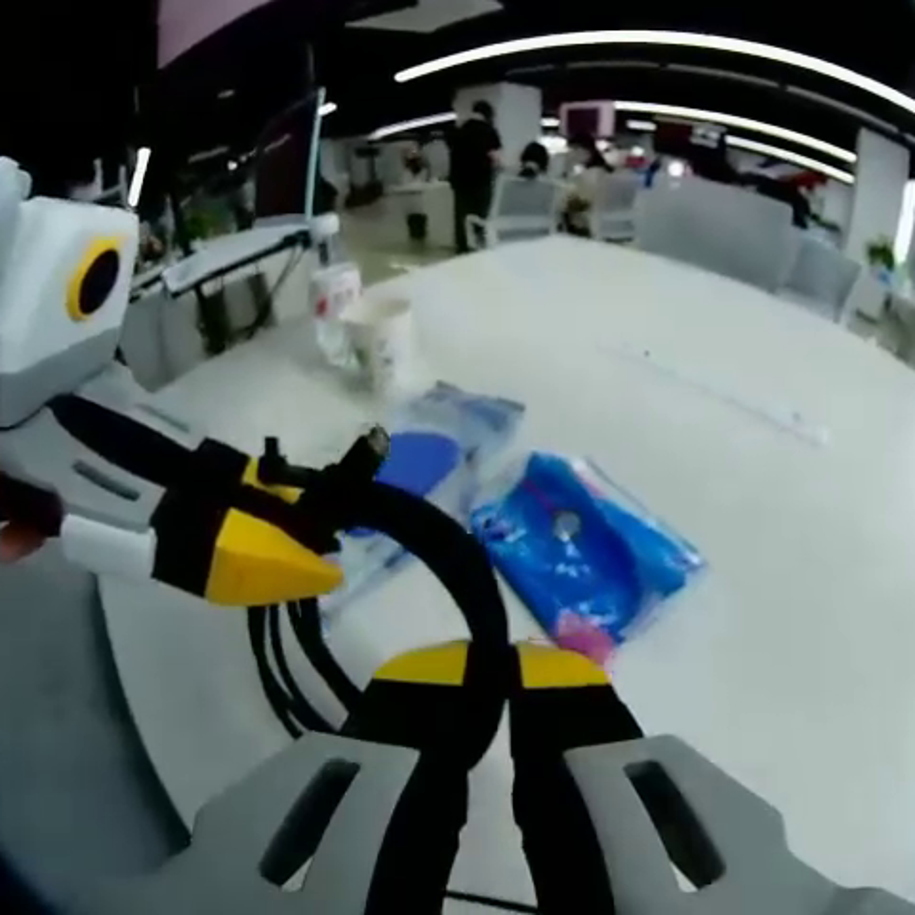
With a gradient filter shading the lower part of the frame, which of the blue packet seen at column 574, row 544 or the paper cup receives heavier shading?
The blue packet
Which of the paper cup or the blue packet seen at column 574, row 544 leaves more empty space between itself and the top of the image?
The blue packet
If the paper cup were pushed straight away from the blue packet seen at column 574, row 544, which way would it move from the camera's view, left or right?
Left
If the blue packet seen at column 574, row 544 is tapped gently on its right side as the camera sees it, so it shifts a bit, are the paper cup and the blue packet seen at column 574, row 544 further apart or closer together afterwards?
Closer together
